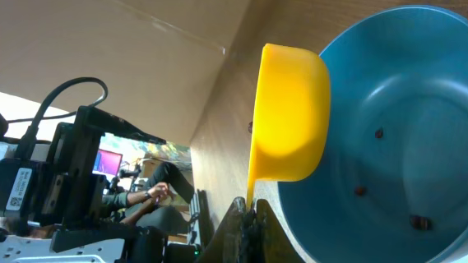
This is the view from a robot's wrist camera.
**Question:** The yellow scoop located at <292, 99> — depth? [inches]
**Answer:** Depth: 3.9in.

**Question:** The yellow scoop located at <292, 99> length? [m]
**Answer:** 0.053m or so.

